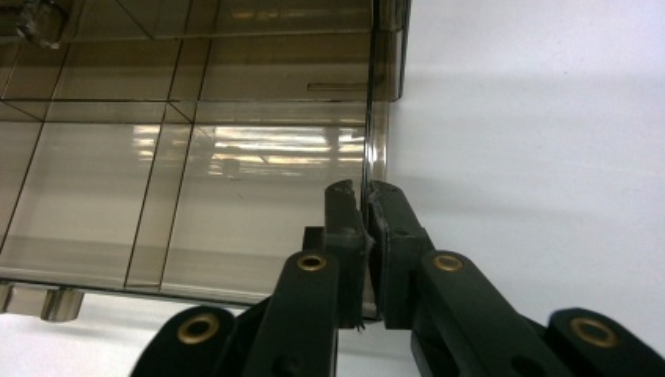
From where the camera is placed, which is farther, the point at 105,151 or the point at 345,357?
the point at 105,151

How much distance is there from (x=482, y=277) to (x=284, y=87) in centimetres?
9.8

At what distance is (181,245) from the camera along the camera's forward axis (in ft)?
0.42

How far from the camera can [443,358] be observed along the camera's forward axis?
0.06m

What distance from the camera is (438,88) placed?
0.13 m

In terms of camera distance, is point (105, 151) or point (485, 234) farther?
point (105, 151)

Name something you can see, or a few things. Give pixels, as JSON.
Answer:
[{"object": "smoky clear box", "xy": [195, 157]}]

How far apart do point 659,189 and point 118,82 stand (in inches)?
8.47

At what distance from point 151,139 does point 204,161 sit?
1.10 inches

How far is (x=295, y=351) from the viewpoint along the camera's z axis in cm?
4.8

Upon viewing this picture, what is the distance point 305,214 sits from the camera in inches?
4.30

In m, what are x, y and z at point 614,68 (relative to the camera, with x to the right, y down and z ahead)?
(0.104, -0.044, 0.125)

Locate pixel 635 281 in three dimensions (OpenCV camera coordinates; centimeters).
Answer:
(9.6, 3.0, 10.7)

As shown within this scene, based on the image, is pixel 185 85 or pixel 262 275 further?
pixel 185 85

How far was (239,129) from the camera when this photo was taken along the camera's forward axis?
5.23 inches

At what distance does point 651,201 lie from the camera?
0.11 metres

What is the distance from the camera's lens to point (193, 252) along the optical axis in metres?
0.13

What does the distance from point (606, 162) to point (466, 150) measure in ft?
0.15
